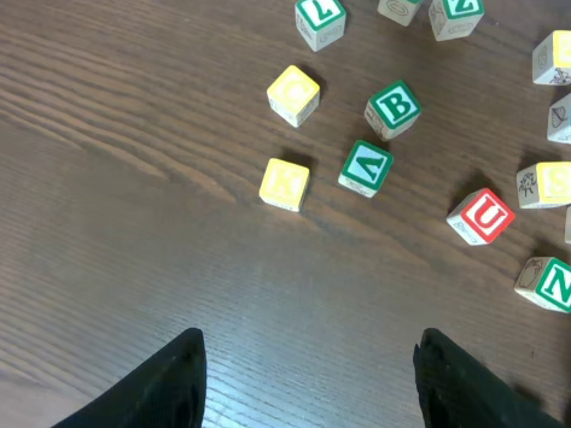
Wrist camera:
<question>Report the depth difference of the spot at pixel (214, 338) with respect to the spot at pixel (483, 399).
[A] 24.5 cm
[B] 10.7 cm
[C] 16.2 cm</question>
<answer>A</answer>
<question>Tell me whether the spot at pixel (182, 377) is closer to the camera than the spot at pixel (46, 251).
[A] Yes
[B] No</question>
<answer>A</answer>
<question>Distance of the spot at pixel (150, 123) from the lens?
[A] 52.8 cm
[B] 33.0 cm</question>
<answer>B</answer>
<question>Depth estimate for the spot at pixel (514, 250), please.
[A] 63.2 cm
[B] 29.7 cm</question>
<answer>B</answer>
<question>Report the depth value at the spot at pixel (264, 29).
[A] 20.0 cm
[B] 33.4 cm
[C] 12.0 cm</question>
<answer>B</answer>
